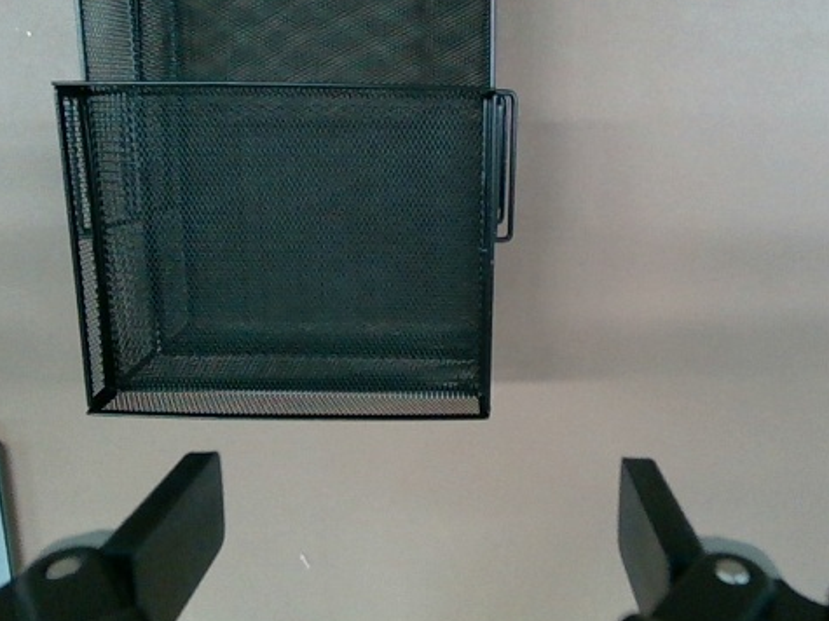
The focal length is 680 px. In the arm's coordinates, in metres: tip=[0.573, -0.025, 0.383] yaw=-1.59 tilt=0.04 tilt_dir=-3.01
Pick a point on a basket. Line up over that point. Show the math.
Basket: pixel (287, 128)
Where the gripper would land: (451, 230)
Gap right in the picture ≈ -0.127 m
Gap up in the picture ≈ 0.082 m
Picture right, in the arm's axes = (cos(yaw), sin(yaw)) = (cos(-1.59), sin(-1.59)) = (-0.019, -1.000)
Picture up, in the arm's axes = (-sin(yaw), cos(yaw)) = (1.000, -0.019)
Move = gap right × picture right + gap up × picture up = -0.127 × (-0.019, -1.000) + 0.082 × (1.000, -0.019) = (0.084, 0.125) m
Goal = tip + move = (0.573, -0.025) + (0.084, 0.125) = (0.657, 0.100) m
Length of the move = √(0.084² + 0.125²) = 0.151 m
Lined up before the move (within 0.02 m)? 0.151 ≥ 0.02, so no
